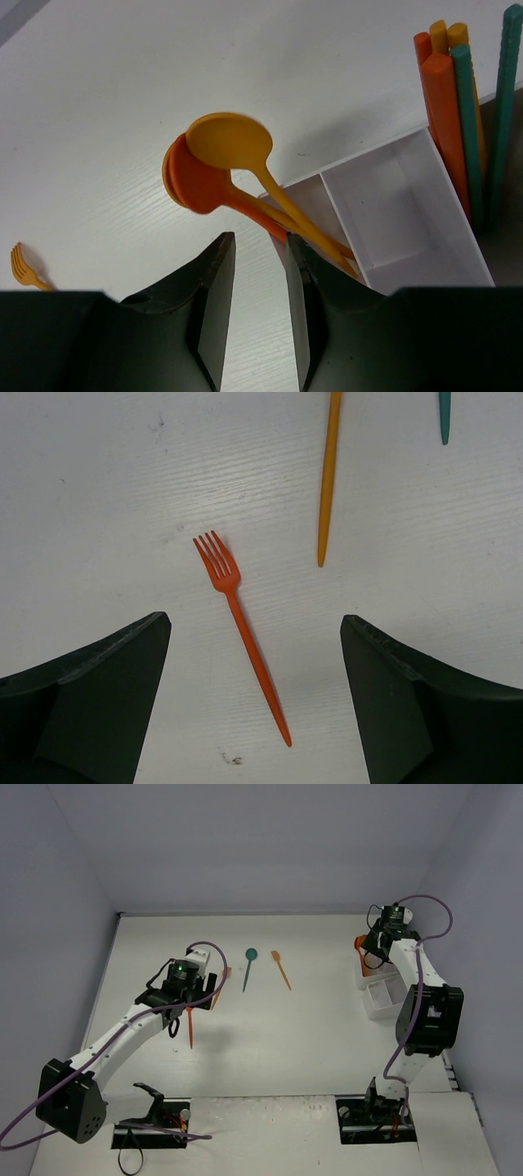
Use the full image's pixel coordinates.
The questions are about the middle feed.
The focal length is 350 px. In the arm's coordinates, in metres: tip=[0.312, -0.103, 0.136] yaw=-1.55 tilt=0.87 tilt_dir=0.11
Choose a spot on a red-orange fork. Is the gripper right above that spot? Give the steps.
Red-orange fork: pixel (242, 634)
Spot straight below the gripper: (276, 600)
Offset right in the picture ≈ -0.026 m
Offset up in the picture ≈ -0.026 m
Picture right, in the arm's axes = (cos(yaw), sin(yaw)) = (cos(-1.55), sin(-1.55)) = (0.021, -1.000)
Picture up, in the arm's axes = (-sin(yaw), cos(yaw)) = (1.000, 0.021)
Move = offset right × picture right + offset up × picture up = -0.026 × (0.021, -1.000) + (-0.026) × (1.000, 0.021) = (-0.027, 0.025) m
New position = tip + move = (0.312, -0.103) + (-0.027, 0.025) = (0.285, -0.078) m
Length of the move = √((-0.027)² + 0.025²) = 0.037 m
Lined up (within 0.02 m)? 0.037 ≥ 0.02, so no
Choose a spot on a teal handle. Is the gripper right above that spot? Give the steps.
Teal handle: pixel (444, 398)
Spot straight below the gripper: (276, 600)
Offset right in the picture ≈ 0.118 m
Offset up in the picture ≈ 0.144 m
Picture right, in the arm's axes = (cos(yaw), sin(yaw)) = (cos(-1.55), sin(-1.55)) = (0.021, -1.000)
Picture up, in the arm's axes = (-sin(yaw), cos(yaw)) = (1.000, 0.021)
Move = offset right × picture right + offset up × picture up = 0.118 × (0.021, -1.000) + 0.144 × (1.000, 0.021) = (0.146, -0.115) m
New position = tip + move = (0.312, -0.103) + (0.146, -0.115) = (0.458, -0.218) m
Length of the move = √(0.146² + (-0.115)²) = 0.186 m
Lined up (within 0.02 m)? 0.186 ≥ 0.02, so no
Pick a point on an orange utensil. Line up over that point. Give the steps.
Orange utensil: pixel (328, 467)
Spot straight below the gripper: (276, 600)
Offset right in the picture ≈ 0.038 m
Offset up in the picture ≈ 0.097 m
Picture right, in the arm's axes = (cos(yaw), sin(yaw)) = (cos(-1.55), sin(-1.55)) = (0.021, -1.000)
Picture up, in the arm's axes = (-sin(yaw), cos(yaw)) = (1.000, 0.021)
Move = offset right × picture right + offset up × picture up = 0.038 × (0.021, -1.000) + 0.097 × (1.000, 0.021) = (0.098, -0.036) m
New position = tip + move = (0.312, -0.103) + (0.098, -0.036) = (0.410, -0.139) m
Length of the move = √(0.098² + (-0.036)²) = 0.104 m
Lined up before moving (within 0.02 m)? 0.104 ≥ 0.02, so no
